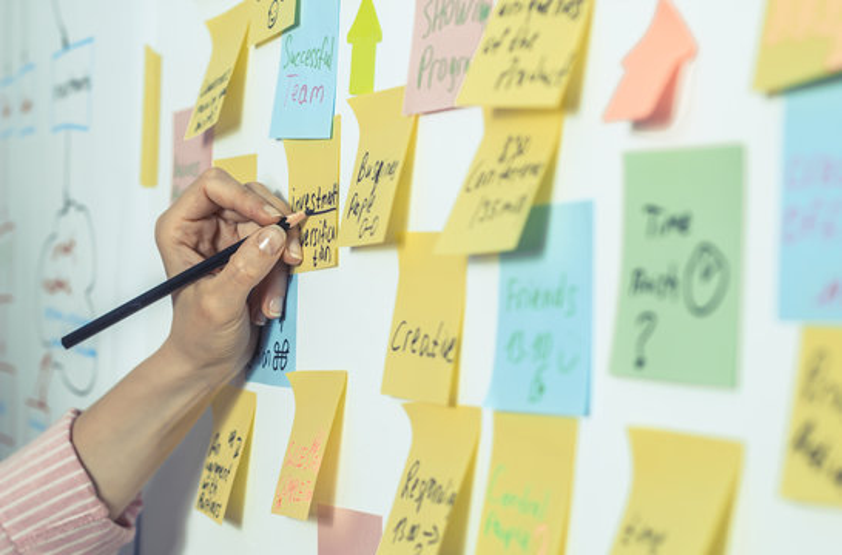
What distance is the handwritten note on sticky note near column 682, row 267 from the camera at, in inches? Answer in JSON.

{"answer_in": 18.4}

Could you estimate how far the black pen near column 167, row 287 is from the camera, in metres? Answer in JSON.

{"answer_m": 0.673}

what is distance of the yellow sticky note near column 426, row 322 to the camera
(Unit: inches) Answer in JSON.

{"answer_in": 22.1}

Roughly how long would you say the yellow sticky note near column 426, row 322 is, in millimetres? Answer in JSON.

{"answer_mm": 71}

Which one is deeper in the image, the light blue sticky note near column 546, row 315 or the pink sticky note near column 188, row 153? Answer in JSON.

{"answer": "pink sticky note"}

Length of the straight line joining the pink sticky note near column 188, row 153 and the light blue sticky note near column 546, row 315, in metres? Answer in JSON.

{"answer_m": 0.321}

